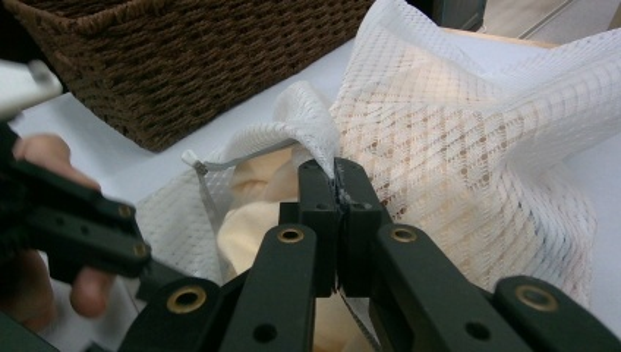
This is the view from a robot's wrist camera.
larger camera distance the surface at (569, 276) or the surface at (166, 19) = The surface at (166, 19)
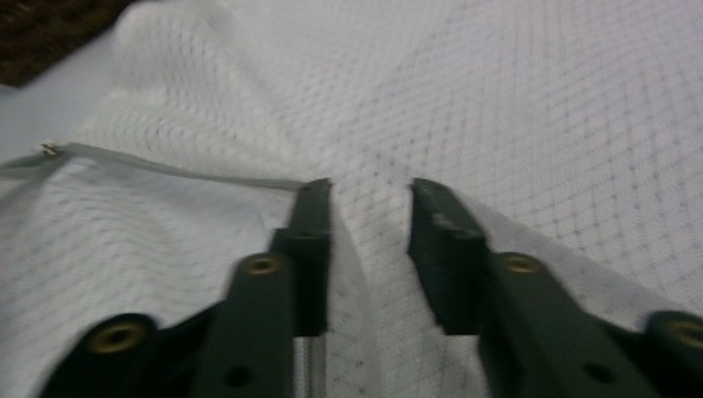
larger camera distance the surface at (178, 156) or the surface at (181, 380) = The surface at (178, 156)
